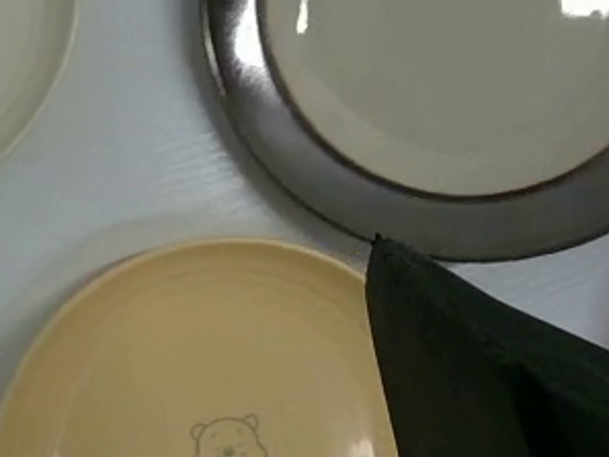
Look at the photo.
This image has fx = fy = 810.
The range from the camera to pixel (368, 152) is 359 millimeters.
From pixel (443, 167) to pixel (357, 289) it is 67 millimeters.
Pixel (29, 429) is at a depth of 323 millimeters.
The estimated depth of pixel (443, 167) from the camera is 367 millimeters.
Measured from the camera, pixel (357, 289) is 356 millimeters away.
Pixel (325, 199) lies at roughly 348 millimeters from the camera.
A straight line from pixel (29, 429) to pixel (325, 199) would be 155 millimeters long.
